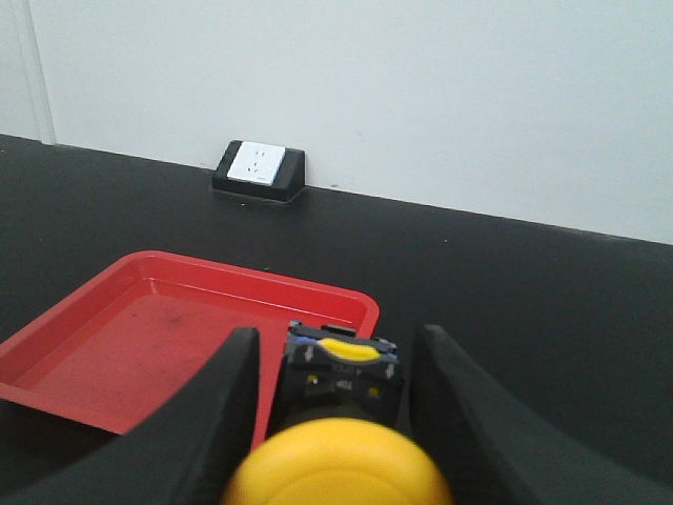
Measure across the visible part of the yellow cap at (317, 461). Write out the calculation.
Physical size ~ 3.1 cm
Edges: (244, 461), (431, 461)
Apparent size = 431 - 244 = 187 px
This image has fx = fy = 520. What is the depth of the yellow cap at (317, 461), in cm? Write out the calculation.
Depth = focal length * physical size / apparent size = 520 * 3.1 / 187 = 8.6 cm
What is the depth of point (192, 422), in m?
0.079
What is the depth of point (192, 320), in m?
0.596
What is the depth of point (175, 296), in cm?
63.7
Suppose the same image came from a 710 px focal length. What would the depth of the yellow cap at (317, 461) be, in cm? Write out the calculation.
Depth = focal length * physical size / apparent size = 710 * 3.1 / 187 = 11.8 cm
